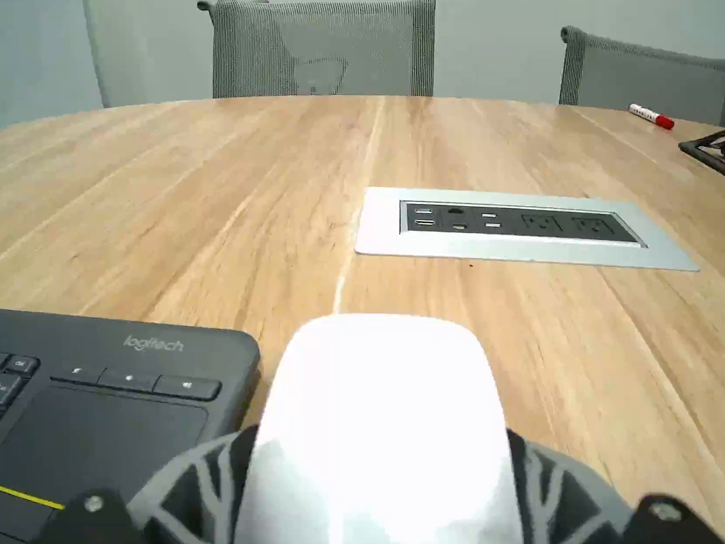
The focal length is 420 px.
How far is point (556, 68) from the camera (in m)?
2.166
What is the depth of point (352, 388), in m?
0.109
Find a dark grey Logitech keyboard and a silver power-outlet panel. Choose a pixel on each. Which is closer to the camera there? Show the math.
Dark grey Logitech keyboard: at (7, 422), depth ~ 14.4 cm
Silver power-outlet panel: at (522, 230), depth ~ 31.9 cm
Comparison: 14.4 < 31.9
Closer to the camera: dark grey Logitech keyboard
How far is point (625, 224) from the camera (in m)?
0.334
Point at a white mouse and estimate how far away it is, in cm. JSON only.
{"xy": [382, 496], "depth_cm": 8.9}
